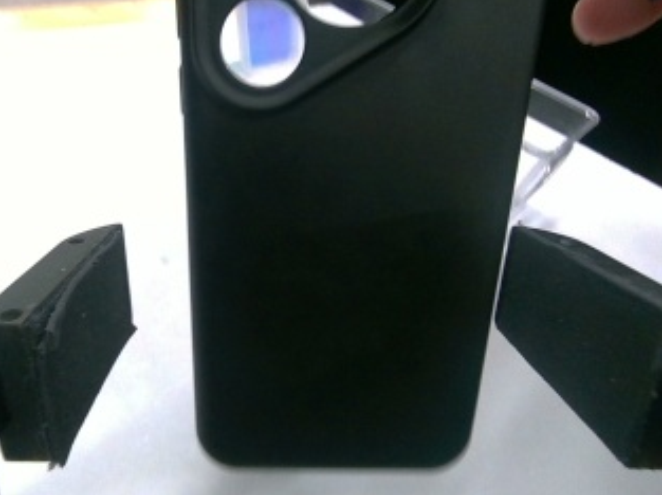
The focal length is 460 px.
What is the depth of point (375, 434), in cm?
12.4
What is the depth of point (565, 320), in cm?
8.0
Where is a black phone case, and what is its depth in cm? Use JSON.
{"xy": [352, 163], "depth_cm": 10.3}
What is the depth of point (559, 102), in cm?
29.8
